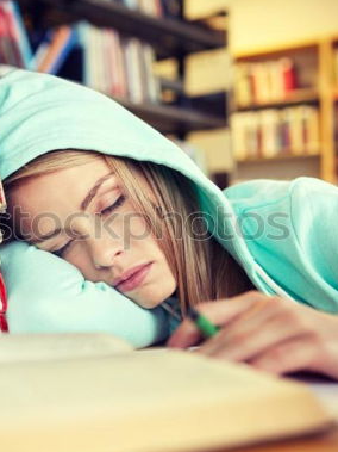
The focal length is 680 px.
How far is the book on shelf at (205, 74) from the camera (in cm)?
338.1
